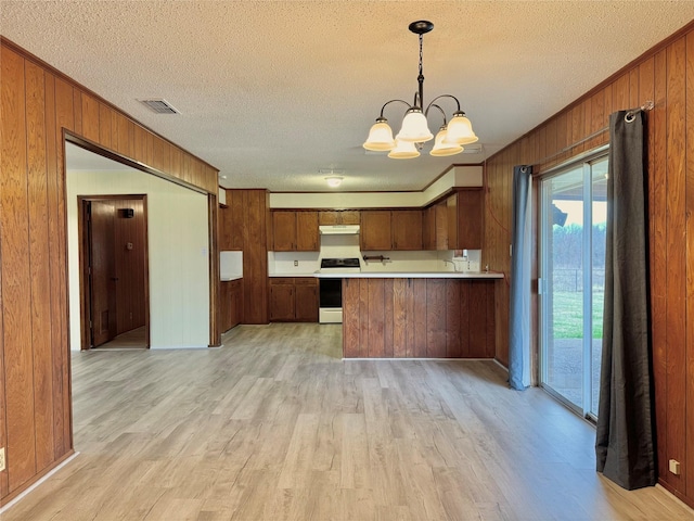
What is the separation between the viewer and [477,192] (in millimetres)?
5438

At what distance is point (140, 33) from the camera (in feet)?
6.90

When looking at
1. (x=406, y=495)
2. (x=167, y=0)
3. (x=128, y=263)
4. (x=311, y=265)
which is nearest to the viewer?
(x=167, y=0)

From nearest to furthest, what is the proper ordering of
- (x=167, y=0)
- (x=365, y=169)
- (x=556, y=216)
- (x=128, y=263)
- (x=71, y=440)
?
(x=167, y=0)
(x=71, y=440)
(x=556, y=216)
(x=365, y=169)
(x=128, y=263)

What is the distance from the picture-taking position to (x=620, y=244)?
7.76 ft

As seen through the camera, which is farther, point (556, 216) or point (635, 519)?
point (556, 216)

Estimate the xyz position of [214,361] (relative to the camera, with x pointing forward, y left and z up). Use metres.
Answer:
(4.91, 1.60, -1.22)

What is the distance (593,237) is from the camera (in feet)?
10.0

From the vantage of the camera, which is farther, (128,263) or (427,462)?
(128,263)

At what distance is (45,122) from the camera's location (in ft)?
7.99

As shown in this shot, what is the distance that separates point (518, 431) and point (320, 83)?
282 centimetres

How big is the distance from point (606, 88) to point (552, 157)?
80 cm

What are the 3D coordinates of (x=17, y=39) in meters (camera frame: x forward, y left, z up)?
(2.15, 1.73, 1.16)

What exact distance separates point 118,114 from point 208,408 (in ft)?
8.20

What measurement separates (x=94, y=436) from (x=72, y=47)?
2.55m

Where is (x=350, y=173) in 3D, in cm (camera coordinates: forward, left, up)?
(593, -6, 127)

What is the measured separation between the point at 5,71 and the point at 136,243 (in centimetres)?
523

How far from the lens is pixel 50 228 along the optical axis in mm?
2490

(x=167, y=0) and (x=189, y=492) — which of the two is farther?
(x=189, y=492)

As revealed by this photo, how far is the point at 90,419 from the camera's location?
3.24 meters

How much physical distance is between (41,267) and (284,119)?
6.86 ft

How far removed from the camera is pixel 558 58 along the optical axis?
2.41 meters

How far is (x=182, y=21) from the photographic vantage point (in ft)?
6.56
